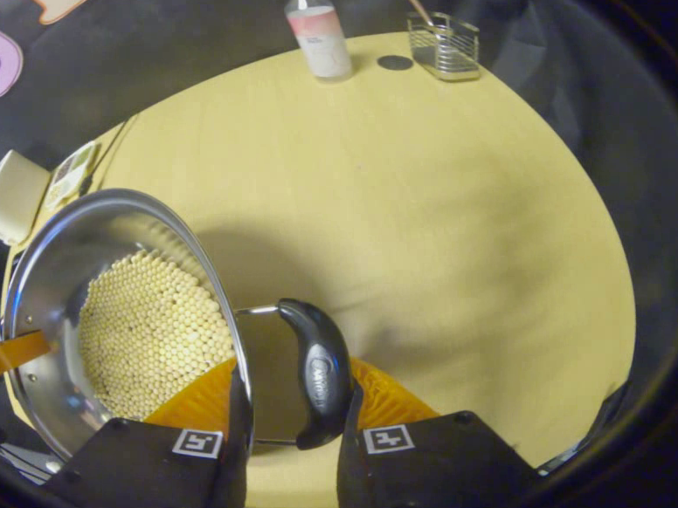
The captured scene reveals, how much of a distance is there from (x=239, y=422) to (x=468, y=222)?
0.22m

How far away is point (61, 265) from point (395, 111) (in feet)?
1.28

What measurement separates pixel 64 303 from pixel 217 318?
0.609ft

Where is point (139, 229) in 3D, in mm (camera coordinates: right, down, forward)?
(-151, -20, 173)

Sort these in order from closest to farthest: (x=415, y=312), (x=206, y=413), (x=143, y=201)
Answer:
(x=206, y=413)
(x=143, y=201)
(x=415, y=312)

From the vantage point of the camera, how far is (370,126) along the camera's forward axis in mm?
264

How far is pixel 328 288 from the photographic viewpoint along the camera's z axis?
0.21m

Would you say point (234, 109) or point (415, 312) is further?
point (234, 109)

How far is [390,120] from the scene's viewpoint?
0.867ft

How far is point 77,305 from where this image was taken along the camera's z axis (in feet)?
0.60

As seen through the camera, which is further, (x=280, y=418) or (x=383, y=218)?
(x=383, y=218)

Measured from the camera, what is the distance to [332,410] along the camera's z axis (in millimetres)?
101

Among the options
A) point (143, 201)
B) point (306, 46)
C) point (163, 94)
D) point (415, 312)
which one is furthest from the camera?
point (163, 94)

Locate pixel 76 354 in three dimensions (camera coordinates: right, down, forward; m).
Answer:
(-0.257, 0.126, 0.171)

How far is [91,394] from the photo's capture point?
160 mm

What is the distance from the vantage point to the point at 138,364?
0.571ft

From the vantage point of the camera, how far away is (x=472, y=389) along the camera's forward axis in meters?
0.16

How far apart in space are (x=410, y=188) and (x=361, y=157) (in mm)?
59

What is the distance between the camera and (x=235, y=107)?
0.31 metres

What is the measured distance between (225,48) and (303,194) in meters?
0.39

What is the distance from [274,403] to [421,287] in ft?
0.46

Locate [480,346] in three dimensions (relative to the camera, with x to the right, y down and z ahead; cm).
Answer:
(10.5, 7.4, 17.4)

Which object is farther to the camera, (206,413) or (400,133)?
(400,133)
